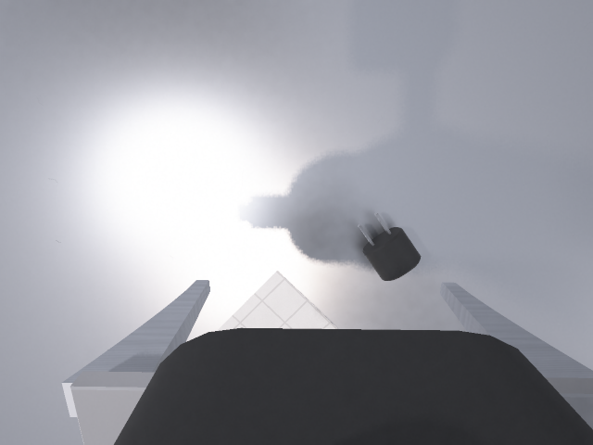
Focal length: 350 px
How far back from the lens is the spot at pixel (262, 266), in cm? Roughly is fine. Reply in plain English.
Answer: The camera is 24 centimetres from the spot at pixel (262, 266).
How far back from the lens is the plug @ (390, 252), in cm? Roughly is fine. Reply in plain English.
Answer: The camera is 21 centimetres from the plug @ (390, 252).
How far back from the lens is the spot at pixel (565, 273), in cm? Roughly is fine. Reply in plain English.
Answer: The camera is 24 centimetres from the spot at pixel (565, 273).
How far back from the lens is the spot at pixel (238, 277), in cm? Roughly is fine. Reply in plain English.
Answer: The camera is 24 centimetres from the spot at pixel (238, 277).
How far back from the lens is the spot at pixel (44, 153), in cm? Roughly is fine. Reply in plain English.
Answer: The camera is 23 centimetres from the spot at pixel (44, 153).
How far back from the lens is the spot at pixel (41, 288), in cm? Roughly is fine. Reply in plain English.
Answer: The camera is 24 centimetres from the spot at pixel (41, 288).
